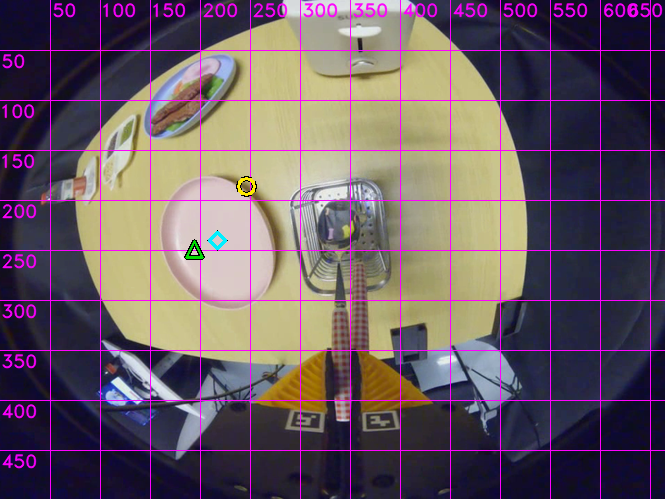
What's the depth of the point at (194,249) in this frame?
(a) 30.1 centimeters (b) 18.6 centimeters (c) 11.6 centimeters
a
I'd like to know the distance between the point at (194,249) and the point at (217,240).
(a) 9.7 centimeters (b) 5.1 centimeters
b
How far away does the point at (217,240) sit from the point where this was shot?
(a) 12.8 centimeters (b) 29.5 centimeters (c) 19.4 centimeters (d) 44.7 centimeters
b
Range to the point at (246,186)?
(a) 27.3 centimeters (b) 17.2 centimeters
a
